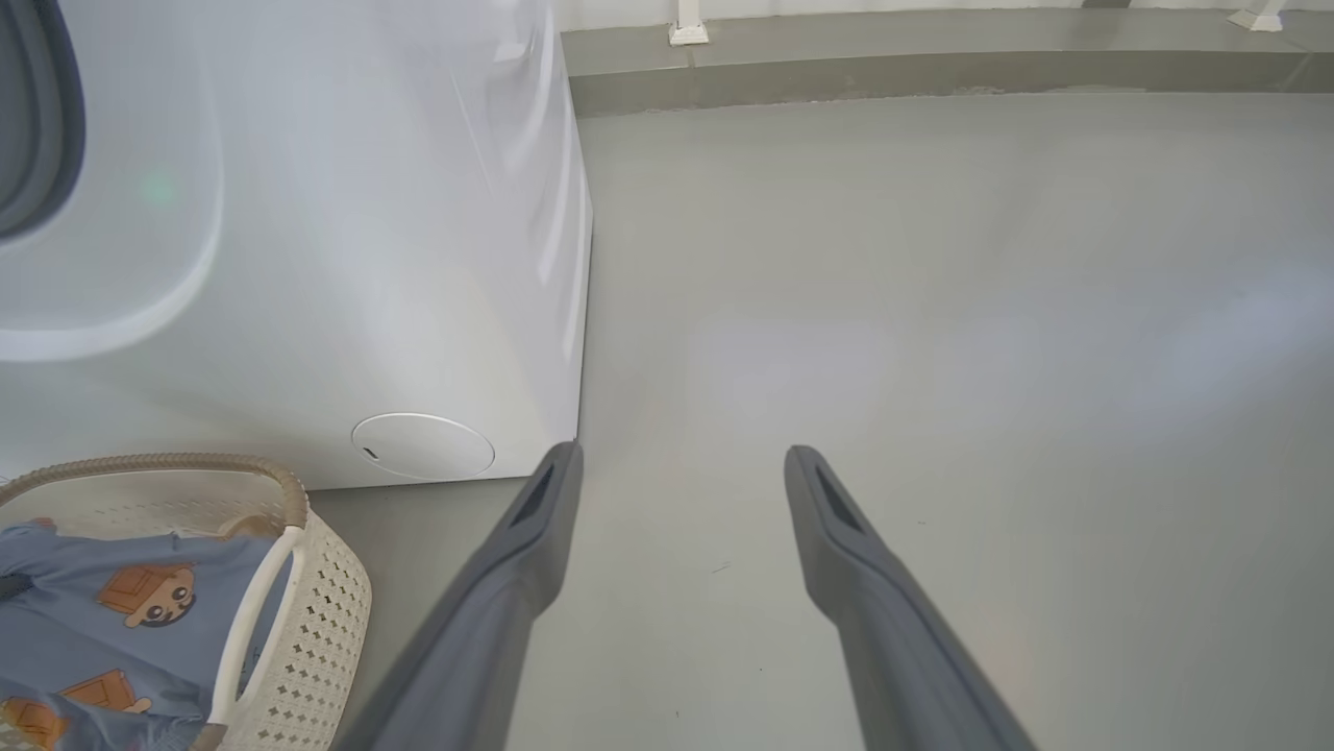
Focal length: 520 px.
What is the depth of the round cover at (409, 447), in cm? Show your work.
Physical size ≈ 10.6 cm
Edge pixels: (356, 447), (493, 447)
Size in the image = 493 − 356 = 137 px
Depth = focal length × physical size ÷ size in the image = 520 × 10.6 ÷ 137 = 40.2 cm
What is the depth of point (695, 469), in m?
0.47
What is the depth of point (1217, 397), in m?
0.48
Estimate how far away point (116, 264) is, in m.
0.27
